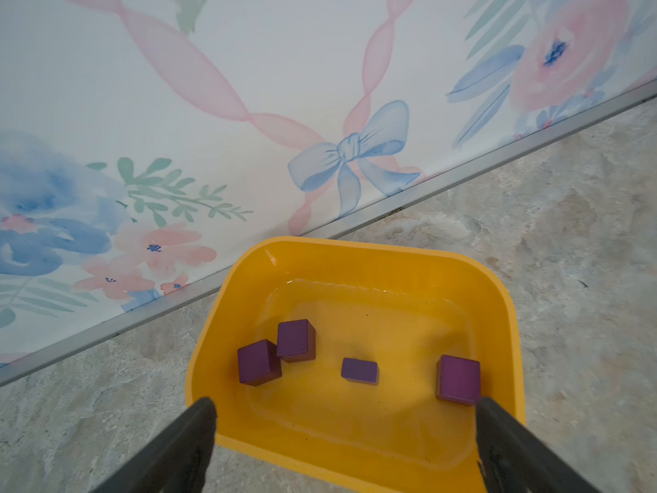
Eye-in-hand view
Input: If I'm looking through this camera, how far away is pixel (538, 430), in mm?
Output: ~204 mm
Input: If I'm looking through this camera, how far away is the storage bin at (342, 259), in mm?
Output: ~265 mm
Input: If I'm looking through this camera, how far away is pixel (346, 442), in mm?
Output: ~226 mm
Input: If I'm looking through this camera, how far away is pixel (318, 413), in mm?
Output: ~242 mm
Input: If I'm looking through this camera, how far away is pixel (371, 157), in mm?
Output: ~322 mm
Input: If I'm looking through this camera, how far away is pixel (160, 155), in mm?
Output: ~251 mm
